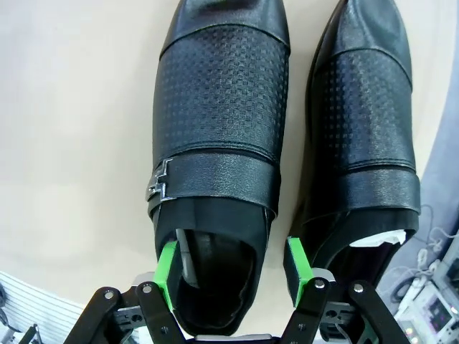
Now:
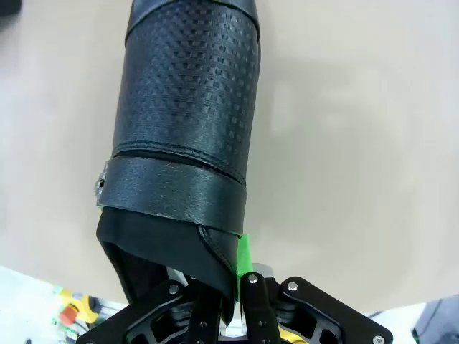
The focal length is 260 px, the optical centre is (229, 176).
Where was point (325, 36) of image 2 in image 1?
[37, 52]
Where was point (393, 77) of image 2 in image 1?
[91, 88]
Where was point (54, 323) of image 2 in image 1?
out of view
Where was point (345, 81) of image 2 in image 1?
[47, 94]
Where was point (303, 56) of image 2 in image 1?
[21, 72]
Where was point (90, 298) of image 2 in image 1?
out of view
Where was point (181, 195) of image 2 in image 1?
moved
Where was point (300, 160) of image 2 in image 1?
[20, 160]
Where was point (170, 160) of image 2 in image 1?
moved
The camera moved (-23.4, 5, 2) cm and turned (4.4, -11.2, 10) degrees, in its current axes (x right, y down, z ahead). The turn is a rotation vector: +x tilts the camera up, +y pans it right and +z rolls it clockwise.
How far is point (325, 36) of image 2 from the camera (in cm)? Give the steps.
In image 1: (37, 52)
Lens distortion: too large to triangulate
Depth ≈ 18.9 cm
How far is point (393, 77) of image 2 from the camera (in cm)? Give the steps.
In image 1: (91, 88)
Lens distortion: too large to triangulate
Depth ≈ 19.1 cm
